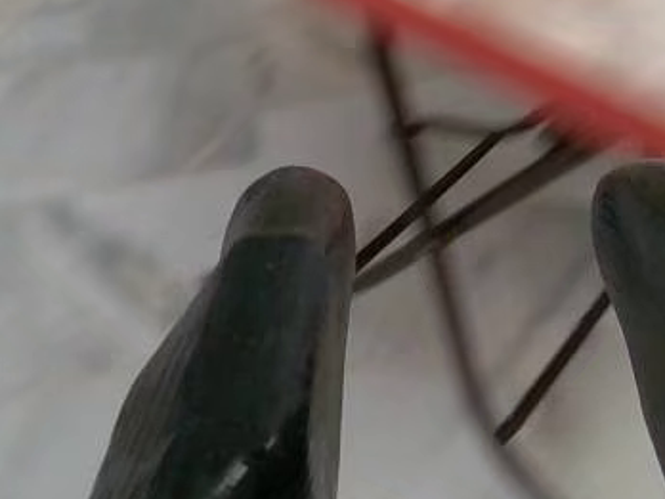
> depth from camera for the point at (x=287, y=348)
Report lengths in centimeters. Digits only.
6.4
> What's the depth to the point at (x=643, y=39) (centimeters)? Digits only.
22.5
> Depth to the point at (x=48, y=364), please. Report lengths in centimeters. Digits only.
95.4
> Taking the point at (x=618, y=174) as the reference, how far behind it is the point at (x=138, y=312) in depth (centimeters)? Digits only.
91.5
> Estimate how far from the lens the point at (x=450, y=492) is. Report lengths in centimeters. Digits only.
88.5
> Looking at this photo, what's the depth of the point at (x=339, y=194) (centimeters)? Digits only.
9.7
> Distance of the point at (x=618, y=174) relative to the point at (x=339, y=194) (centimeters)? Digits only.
3.6
